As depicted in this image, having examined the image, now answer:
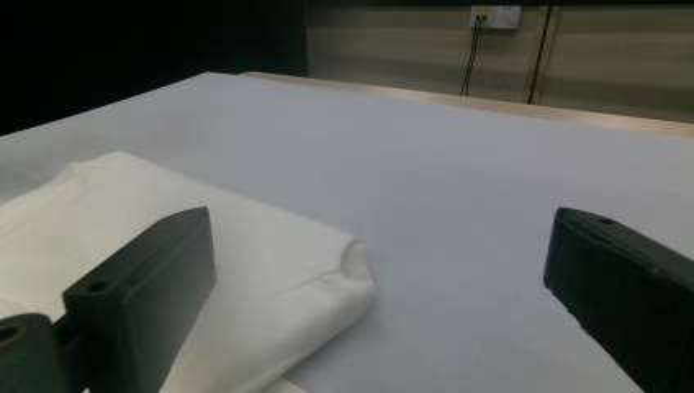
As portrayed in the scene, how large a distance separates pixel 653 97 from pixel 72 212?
159.8cm

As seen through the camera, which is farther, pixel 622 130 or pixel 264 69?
pixel 264 69

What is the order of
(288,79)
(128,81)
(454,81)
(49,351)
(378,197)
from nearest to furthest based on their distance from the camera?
(49,351) < (378,197) < (288,79) < (128,81) < (454,81)

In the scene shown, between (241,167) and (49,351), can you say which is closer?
(49,351)

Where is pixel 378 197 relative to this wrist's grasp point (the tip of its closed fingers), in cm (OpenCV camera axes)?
(1.7, -0.5, 16.7)

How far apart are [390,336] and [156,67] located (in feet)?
3.122

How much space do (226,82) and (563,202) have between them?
1.742 ft

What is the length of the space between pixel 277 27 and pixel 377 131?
1.055 m

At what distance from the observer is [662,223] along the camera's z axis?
231 mm

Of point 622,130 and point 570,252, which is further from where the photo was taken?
point 622,130

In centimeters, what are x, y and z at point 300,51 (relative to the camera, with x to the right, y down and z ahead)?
(-18.1, -56.6, 139.5)

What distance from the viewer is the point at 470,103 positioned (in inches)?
19.79

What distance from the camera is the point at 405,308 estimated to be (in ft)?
0.632

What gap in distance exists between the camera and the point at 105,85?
0.787 metres

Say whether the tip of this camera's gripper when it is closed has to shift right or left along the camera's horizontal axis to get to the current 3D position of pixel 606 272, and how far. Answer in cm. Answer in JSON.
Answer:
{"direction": "right", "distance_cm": 4.5}

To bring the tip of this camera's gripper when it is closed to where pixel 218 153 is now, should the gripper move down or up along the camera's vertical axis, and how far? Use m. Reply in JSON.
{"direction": "up", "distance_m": 0.051}

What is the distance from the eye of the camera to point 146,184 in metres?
0.298

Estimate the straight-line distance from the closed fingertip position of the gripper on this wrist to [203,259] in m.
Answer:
0.052

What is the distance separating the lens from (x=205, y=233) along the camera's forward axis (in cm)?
8.6

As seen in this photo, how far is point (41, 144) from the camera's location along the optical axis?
43.3cm

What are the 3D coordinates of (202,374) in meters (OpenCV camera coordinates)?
(-0.064, 0.079, 0.156)

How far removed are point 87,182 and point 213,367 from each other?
0.784 ft

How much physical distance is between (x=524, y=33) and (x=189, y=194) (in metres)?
1.404

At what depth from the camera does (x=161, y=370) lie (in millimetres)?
67

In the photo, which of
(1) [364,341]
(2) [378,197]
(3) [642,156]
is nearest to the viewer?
(1) [364,341]

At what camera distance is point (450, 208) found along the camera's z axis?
0.860 feet

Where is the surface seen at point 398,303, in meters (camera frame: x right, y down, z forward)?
(0.029, 0.060, 0.196)
